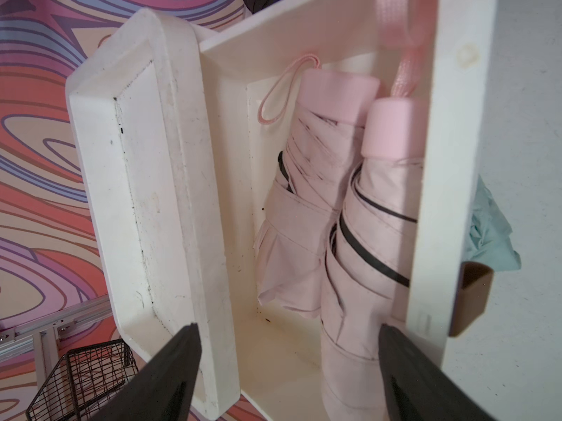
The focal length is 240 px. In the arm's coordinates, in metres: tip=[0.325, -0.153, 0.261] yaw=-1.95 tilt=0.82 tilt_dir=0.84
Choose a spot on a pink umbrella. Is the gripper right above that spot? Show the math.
Pink umbrella: pixel (365, 262)
Going straight down, the gripper lands at: (341, 298)
Error right in the image ≈ 0.011 m
Error up in the image ≈ 0.022 m
Image right, in the arm's axes = (cos(yaw), sin(yaw)) = (cos(-1.95), sin(-1.95)) = (-0.370, -0.929)
Image up, in the arm's axes = (-sin(yaw), cos(yaw)) = (0.929, -0.370)
Move = error right * image right + error up * image up = 0.011 * (-0.370, -0.929) + 0.022 * (0.929, -0.370) = (0.016, -0.018) m
Goal = tip + move = (0.325, -0.153) + (0.016, -0.018) = (0.341, -0.171) m
Distance to move = sqrt(0.016^2 + (-0.018)^2) = 0.024 m
Lined up (within 0.02 m)? 0.024 >= 0.02, so no
